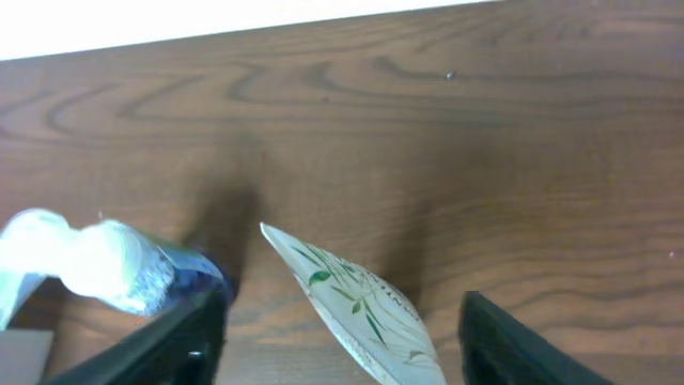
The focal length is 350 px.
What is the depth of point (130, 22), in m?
0.41
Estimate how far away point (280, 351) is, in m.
0.29
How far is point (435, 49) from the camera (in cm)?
36.5
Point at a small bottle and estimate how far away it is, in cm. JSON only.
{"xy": [118, 265], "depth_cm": 20.2}
